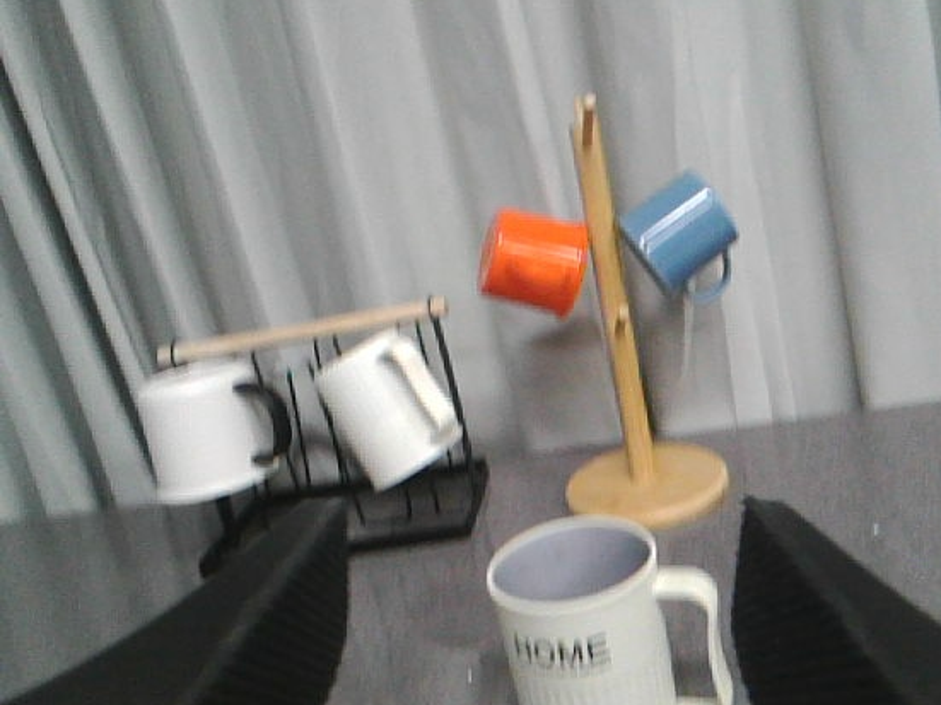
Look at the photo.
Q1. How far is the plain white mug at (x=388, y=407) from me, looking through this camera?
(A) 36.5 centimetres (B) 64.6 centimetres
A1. (B) 64.6 centimetres

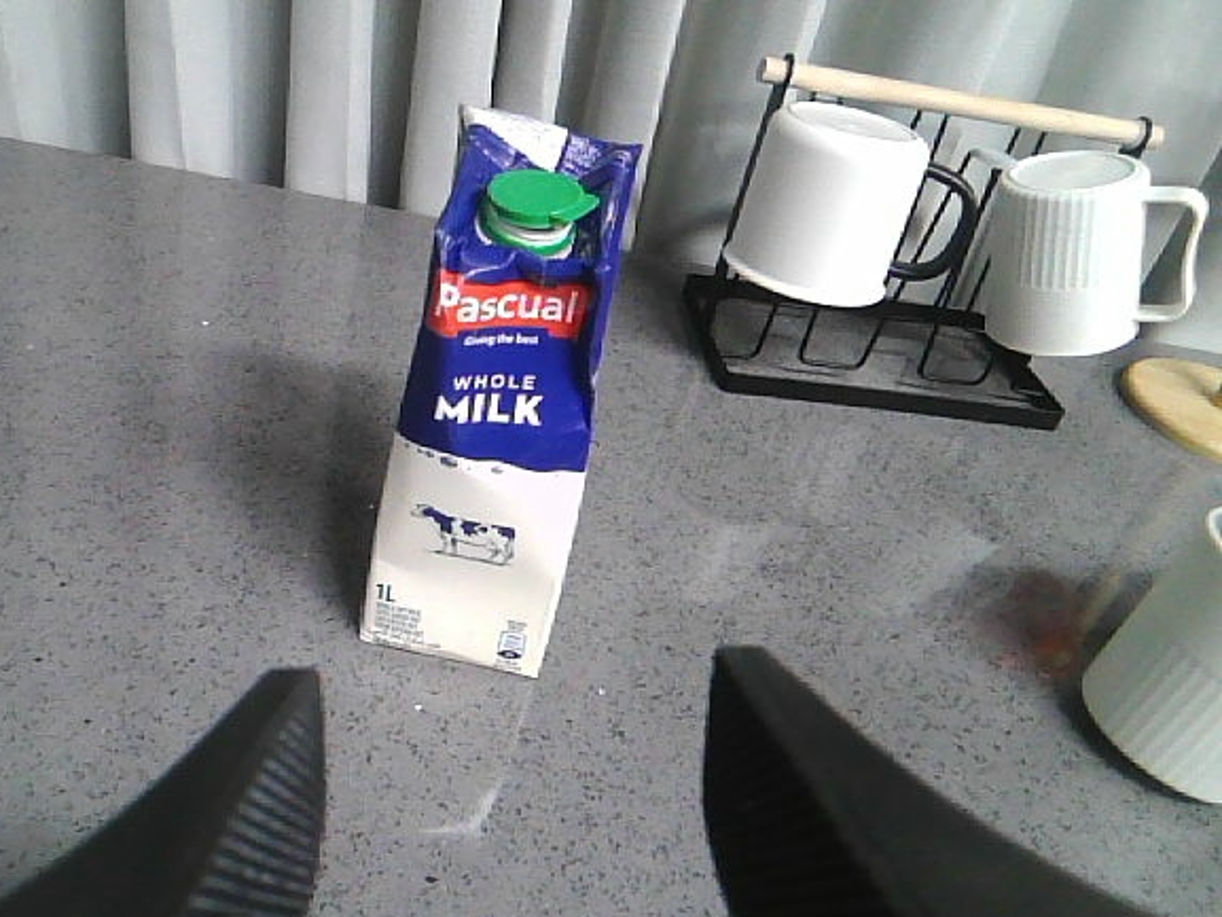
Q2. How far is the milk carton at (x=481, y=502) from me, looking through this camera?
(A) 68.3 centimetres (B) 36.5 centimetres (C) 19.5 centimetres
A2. (B) 36.5 centimetres

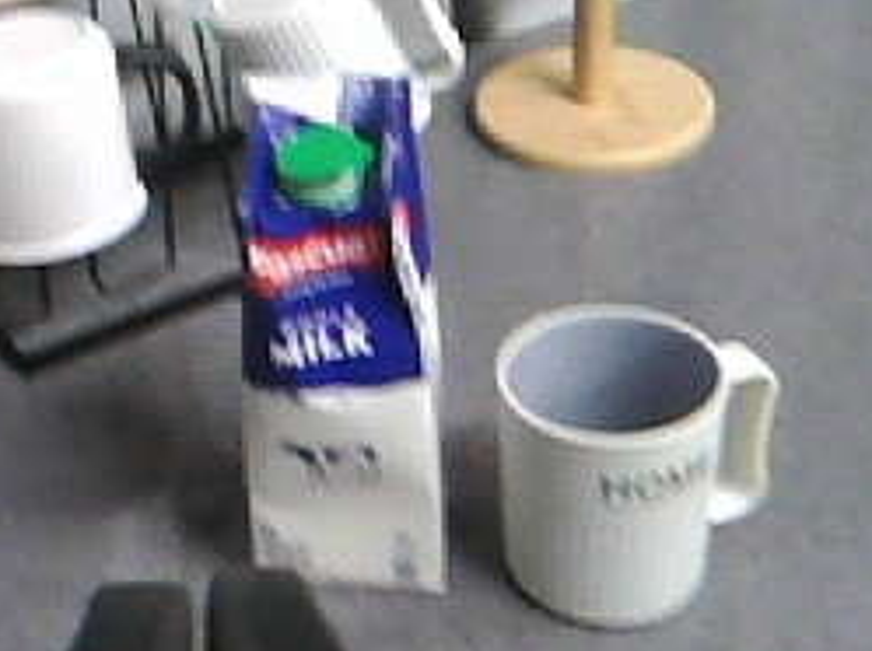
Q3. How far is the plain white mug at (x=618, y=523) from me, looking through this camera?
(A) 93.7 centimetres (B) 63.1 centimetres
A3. (B) 63.1 centimetres

